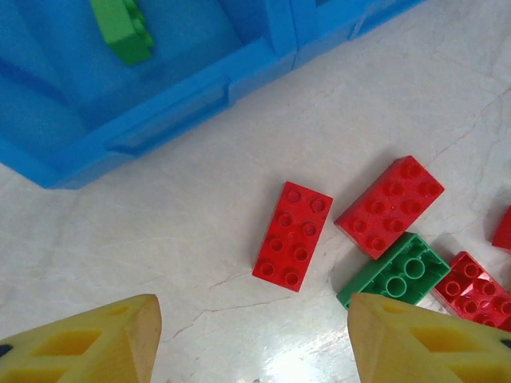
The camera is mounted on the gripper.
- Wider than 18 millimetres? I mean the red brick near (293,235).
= Yes.
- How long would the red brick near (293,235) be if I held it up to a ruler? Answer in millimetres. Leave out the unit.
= 63
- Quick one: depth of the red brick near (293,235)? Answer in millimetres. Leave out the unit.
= 197
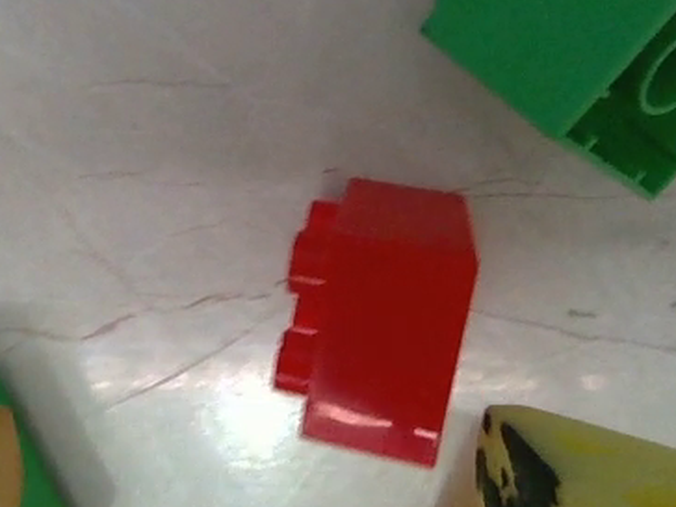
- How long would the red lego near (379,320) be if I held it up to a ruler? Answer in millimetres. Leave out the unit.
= 41
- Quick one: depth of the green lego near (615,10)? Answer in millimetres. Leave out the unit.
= 84
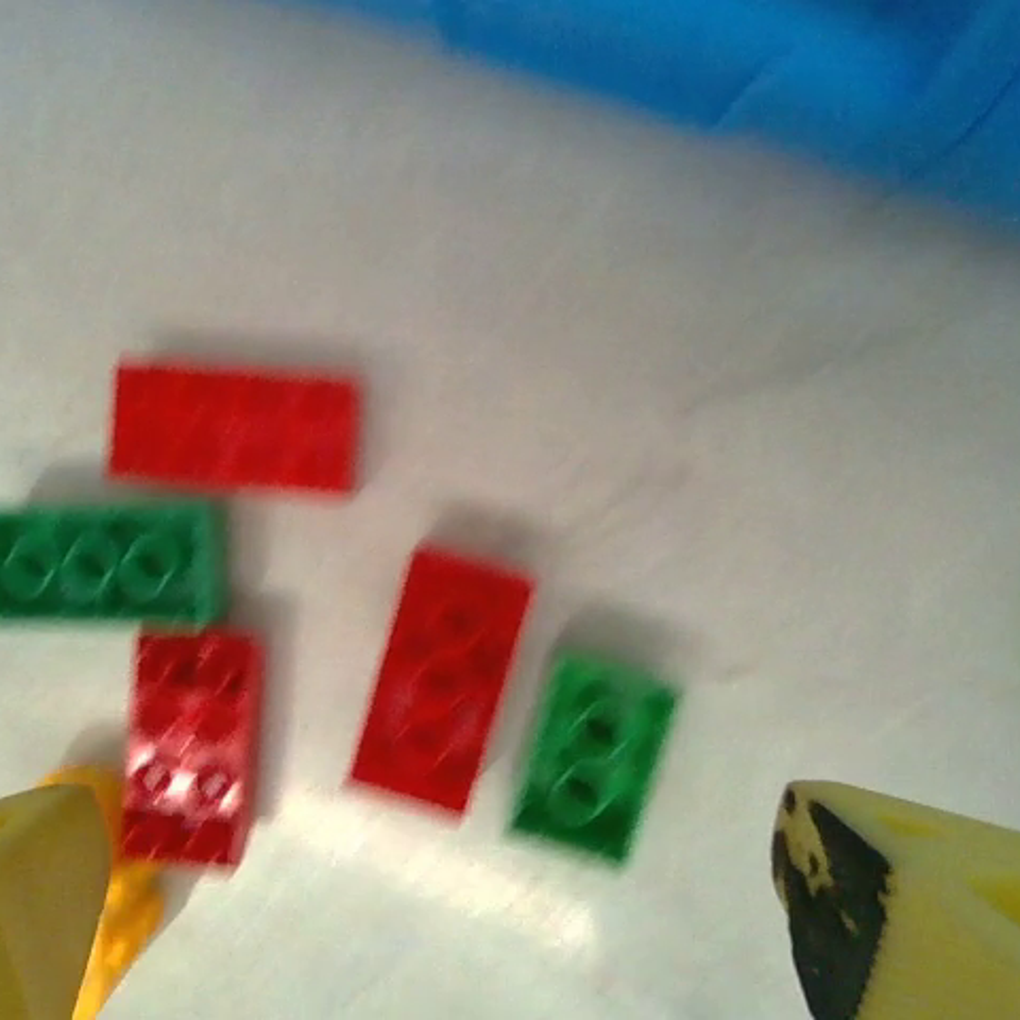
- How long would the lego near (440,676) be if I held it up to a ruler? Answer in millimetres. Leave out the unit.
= 64
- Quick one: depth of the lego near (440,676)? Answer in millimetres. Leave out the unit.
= 210
